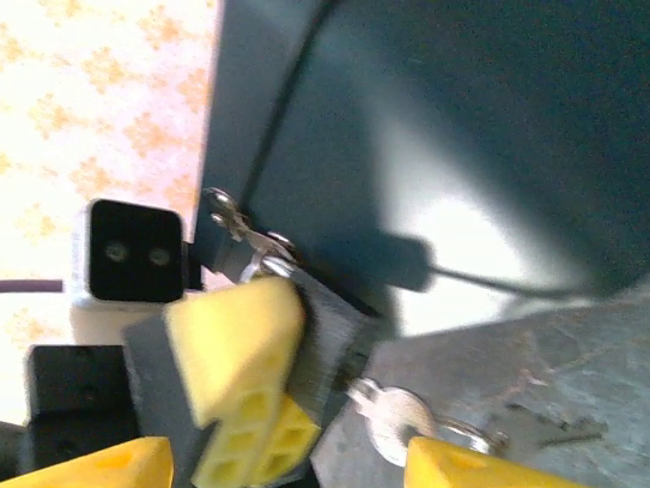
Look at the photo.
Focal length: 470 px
the thin key at (540,432) from gripper fingertips - 121 mm.
